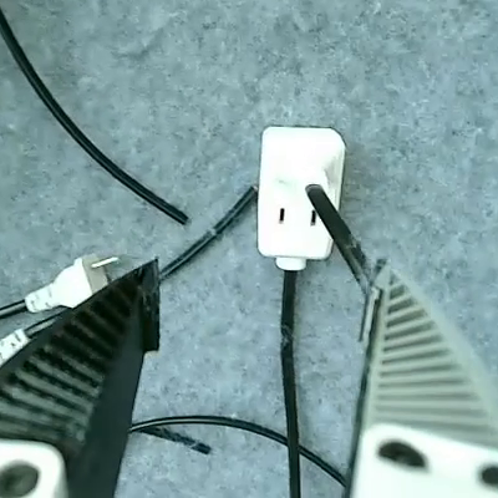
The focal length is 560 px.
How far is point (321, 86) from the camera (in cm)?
21.6
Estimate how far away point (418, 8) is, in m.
0.20
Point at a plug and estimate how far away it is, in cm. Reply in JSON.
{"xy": [300, 156], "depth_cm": 20.2}
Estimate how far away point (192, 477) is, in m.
0.28
